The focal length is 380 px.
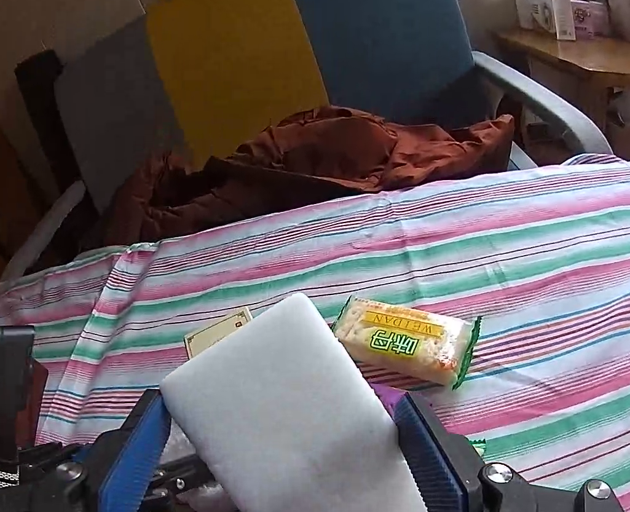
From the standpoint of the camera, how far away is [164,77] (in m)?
0.84

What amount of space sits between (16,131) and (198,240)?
1361mm

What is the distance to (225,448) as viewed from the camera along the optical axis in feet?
0.32

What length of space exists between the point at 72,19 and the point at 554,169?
1.39m

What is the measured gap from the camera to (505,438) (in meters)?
0.19

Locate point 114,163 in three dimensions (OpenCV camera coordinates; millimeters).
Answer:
(-567, -279, 958)

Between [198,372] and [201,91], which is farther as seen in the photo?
[201,91]

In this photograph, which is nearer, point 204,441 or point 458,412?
point 204,441

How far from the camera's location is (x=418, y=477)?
8.4 cm

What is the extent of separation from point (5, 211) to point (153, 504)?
1508 millimetres

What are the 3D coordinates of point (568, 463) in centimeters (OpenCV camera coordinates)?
(15.6, 11.6, 16.3)

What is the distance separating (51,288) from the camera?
1.572 ft

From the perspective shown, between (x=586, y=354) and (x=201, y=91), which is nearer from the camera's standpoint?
(x=586, y=354)

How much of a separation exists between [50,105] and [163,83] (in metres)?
0.48

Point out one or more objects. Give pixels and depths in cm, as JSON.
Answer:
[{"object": "white foam block", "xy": [294, 441], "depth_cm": 9.5}, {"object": "cracker packet", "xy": [405, 343], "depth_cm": 24.2}]

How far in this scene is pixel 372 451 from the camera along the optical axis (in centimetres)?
10.0

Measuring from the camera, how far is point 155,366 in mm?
304

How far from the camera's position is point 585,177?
0.35 meters
